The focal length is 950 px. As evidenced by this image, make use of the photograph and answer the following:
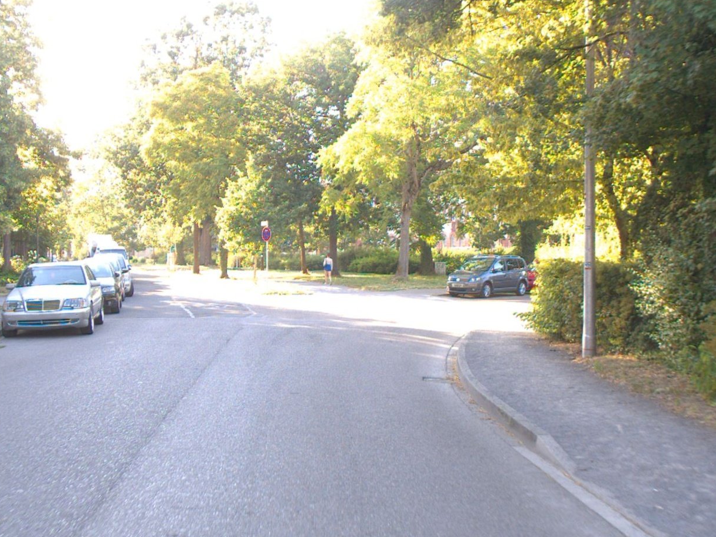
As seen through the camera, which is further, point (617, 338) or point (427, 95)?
point (427, 95)

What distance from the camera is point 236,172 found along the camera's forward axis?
5898cm

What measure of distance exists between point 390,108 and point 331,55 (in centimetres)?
1616

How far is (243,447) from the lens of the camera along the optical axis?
770 cm

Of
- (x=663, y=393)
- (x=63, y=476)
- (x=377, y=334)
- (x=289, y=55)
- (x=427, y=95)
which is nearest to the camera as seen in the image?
(x=63, y=476)

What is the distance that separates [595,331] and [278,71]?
46.3m

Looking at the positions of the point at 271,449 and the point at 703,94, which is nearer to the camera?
the point at 271,449

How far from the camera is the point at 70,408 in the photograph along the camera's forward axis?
31.5ft

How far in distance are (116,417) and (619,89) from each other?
592 cm

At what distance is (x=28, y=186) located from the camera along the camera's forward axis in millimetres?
34819

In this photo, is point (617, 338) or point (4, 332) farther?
point (4, 332)

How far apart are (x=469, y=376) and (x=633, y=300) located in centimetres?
274

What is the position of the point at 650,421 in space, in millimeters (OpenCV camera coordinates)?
(2656, 1322, 8815)

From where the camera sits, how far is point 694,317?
11.8 metres

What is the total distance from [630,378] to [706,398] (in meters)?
1.71

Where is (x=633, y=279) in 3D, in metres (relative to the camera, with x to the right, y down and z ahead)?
(3.84, 0.14, 13.51)

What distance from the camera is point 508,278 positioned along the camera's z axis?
132 ft

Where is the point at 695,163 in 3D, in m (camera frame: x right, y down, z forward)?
(4.02, -1.20, 11.55)

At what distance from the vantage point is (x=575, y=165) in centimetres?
1608

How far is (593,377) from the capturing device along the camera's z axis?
11.9 metres

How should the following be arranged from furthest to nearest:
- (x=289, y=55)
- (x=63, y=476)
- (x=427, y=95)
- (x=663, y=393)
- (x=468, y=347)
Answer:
(x=289, y=55) → (x=427, y=95) → (x=468, y=347) → (x=663, y=393) → (x=63, y=476)

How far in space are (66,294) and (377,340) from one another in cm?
621

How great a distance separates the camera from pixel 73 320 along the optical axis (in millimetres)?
18272
